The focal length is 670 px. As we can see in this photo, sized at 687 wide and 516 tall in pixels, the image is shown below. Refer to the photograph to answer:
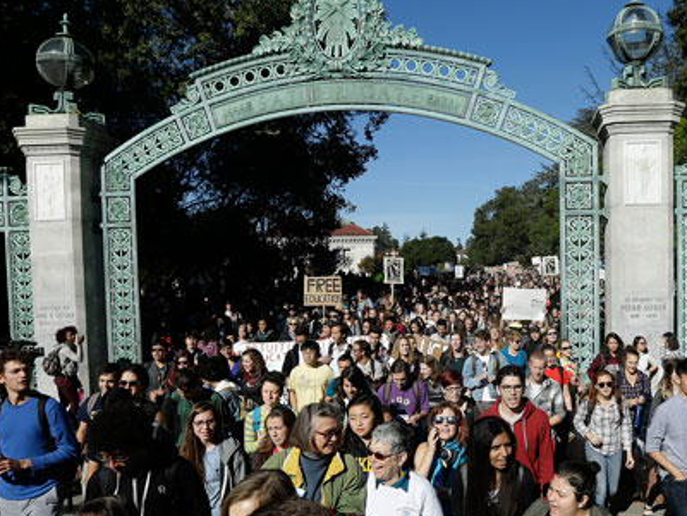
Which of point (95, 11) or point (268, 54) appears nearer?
point (268, 54)

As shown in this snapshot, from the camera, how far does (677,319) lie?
31.5 ft

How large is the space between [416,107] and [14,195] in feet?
21.5

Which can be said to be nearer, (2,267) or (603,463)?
(603,463)

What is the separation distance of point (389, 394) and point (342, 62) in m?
5.76

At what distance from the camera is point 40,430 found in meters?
5.06

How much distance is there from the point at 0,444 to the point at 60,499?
22.9 inches

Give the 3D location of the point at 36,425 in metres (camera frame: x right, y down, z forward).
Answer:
(-2.17, 1.20, 5.05)

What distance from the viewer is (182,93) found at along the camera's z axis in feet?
67.0

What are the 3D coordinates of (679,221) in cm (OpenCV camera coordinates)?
(496, -55, 951)

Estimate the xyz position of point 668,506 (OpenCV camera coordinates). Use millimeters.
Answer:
(2687, 2055, 5291)

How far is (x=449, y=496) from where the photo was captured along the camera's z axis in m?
4.91

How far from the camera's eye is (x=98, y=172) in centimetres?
1158

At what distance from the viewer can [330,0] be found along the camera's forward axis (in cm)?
1082

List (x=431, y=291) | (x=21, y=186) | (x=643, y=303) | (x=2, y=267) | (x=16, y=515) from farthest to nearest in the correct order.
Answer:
(x=431, y=291) > (x=2, y=267) > (x=21, y=186) > (x=643, y=303) > (x=16, y=515)

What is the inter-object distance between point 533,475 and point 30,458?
354cm

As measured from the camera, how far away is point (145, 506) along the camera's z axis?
151 inches

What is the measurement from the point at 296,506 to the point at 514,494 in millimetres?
2435

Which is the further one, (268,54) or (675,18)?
(675,18)

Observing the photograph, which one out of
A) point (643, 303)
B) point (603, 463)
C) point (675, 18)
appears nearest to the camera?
point (603, 463)

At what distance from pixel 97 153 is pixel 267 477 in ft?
30.7

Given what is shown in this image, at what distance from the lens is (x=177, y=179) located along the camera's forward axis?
77.7 feet

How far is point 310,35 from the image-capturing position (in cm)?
1082
